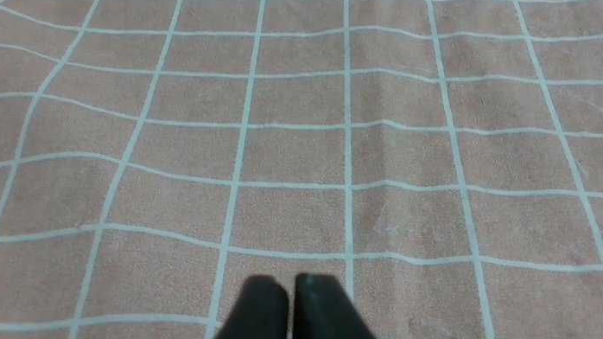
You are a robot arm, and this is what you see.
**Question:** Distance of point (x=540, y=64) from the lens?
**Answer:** about 39.3cm

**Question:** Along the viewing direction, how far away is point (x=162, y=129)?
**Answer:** about 35.2cm

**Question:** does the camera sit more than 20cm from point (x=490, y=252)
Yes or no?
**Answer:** yes

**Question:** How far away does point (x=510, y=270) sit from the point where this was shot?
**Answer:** about 29.3cm

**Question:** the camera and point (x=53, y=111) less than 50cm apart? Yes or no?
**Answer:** yes

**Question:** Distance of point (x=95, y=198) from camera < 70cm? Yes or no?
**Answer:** yes

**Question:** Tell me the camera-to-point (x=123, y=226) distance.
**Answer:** about 30.1cm

